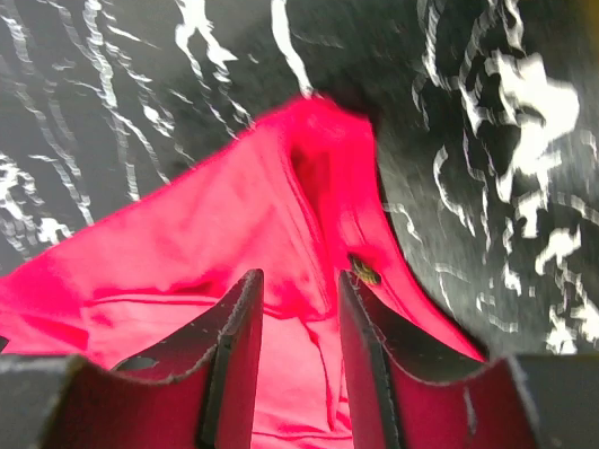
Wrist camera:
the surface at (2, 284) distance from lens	34.5 cm.
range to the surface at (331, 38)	20.0 cm.
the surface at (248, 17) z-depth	21.1 cm.
